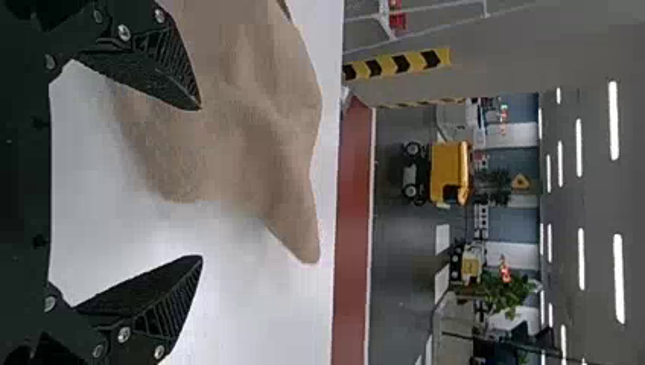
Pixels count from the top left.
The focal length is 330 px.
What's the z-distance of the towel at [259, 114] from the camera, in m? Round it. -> 0.31 m
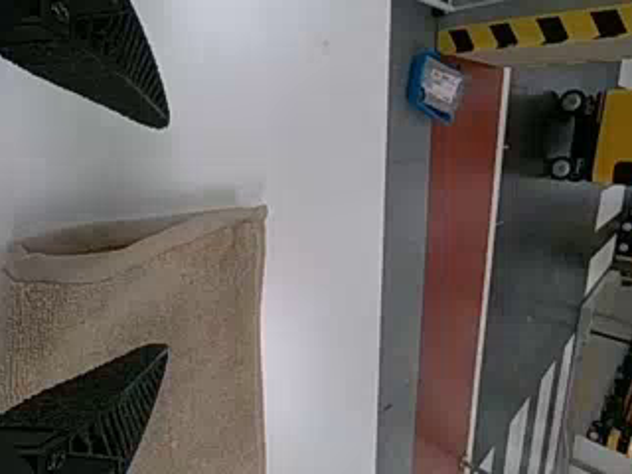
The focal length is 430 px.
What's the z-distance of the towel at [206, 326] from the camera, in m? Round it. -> 0.31 m
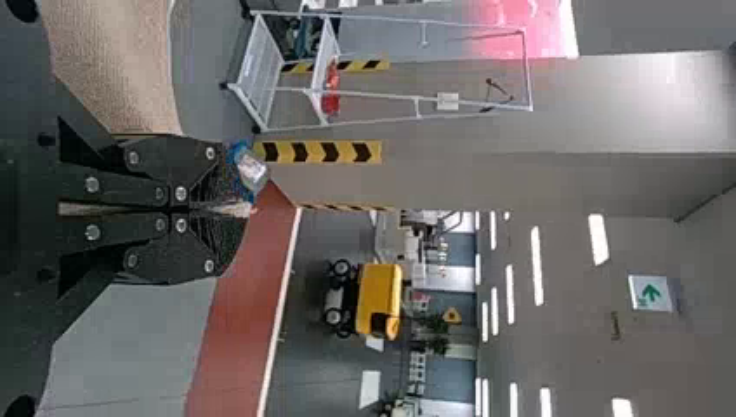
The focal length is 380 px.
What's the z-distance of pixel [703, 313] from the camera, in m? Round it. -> 2.20 m
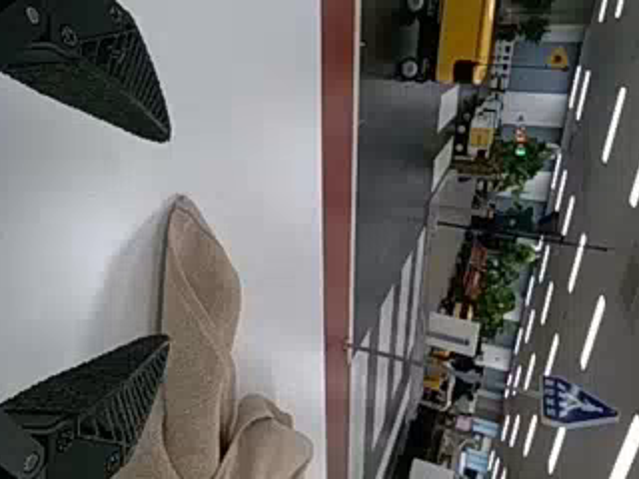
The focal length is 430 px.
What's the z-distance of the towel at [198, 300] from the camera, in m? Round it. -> 0.31 m
